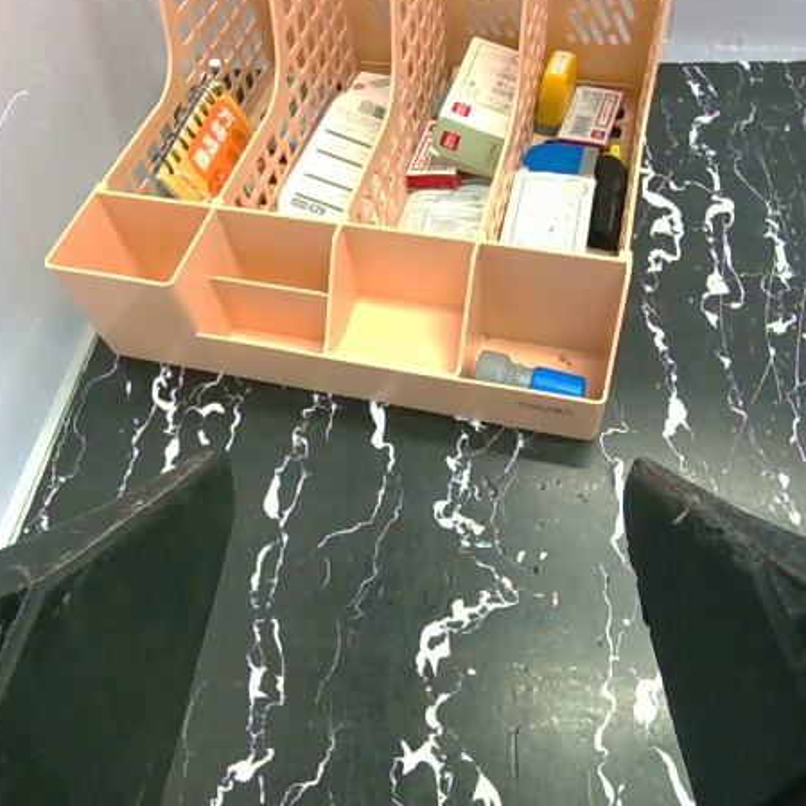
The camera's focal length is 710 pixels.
<question>Is the separation between the peach organizer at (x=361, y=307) and the tool tip below 0.7 m?
Options: No | Yes</question>
<answer>Yes</answer>
<question>Give me the depth of the white box at (x=548, y=209).
Options: 0.463 m | 1.336 m | 0.786 m</question>
<answer>0.463 m</answer>
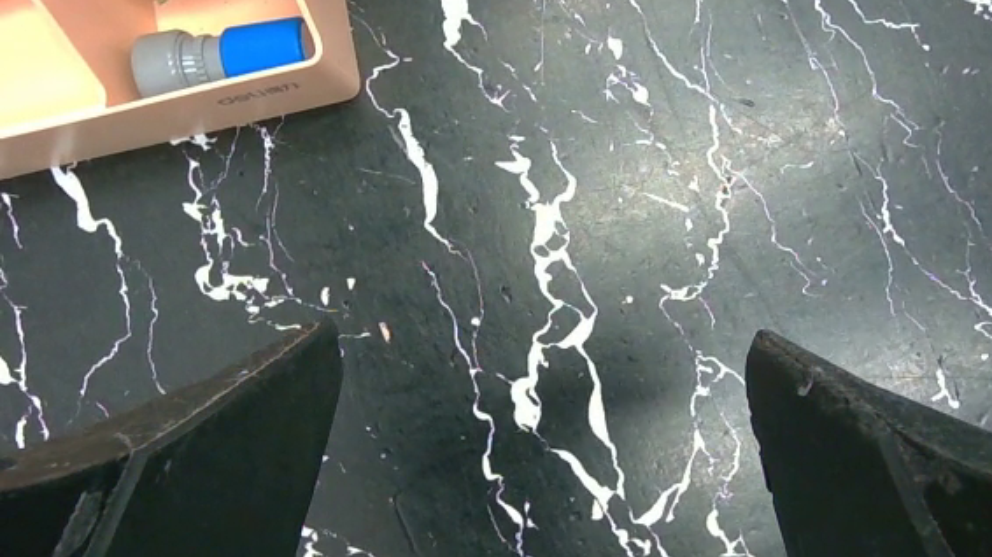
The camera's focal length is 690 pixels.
<question>Is the separation between the grey-and-blue cylinder and the tool tip below 0.11 m?
Options: Yes | No</question>
<answer>No</answer>
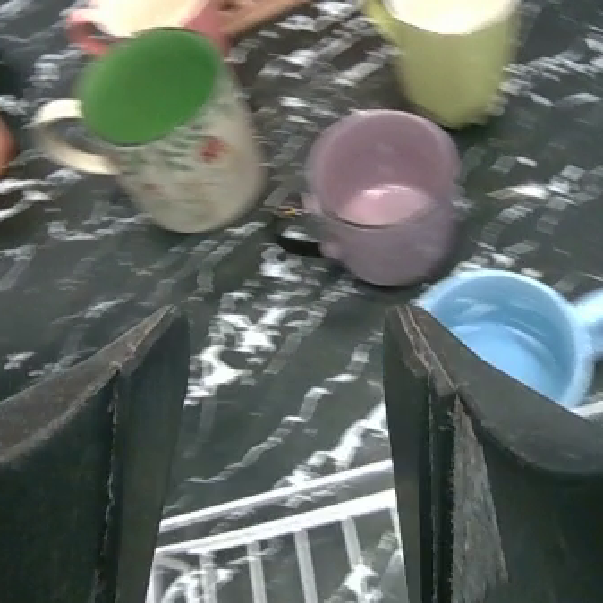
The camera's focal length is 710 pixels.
<question>Is the separation between the dish rack at (x=242, y=589) and the tool tip below 0.19 m?
Options: No | Yes</question>
<answer>No</answer>
